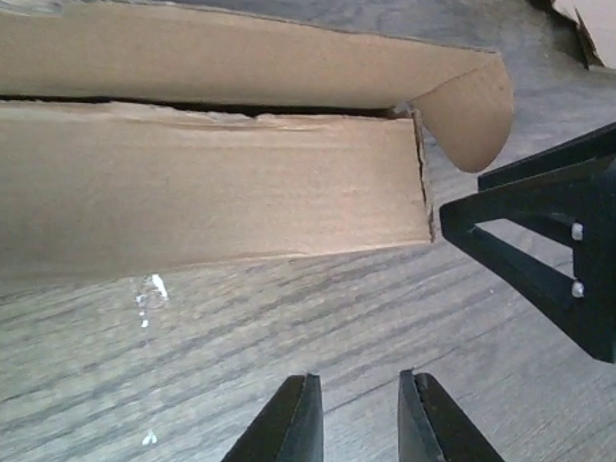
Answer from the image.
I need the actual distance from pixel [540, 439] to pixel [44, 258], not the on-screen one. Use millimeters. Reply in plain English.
From pixel [540, 439] to pixel [44, 258] it is 306 millimeters.

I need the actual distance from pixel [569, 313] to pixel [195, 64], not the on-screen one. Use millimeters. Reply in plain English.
From pixel [569, 313] to pixel [195, 64] it is 140 millimeters.

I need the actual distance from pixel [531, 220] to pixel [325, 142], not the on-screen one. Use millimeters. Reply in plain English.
From pixel [531, 220] to pixel [325, 142] it is 102 millimeters.

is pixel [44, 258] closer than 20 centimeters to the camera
Yes.

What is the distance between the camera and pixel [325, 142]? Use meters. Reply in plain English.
The z-distance from the camera to pixel [325, 142] is 0.178 meters.

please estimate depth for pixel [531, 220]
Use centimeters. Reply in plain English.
The estimated depth of pixel [531, 220] from the camera is 21.8 centimeters.

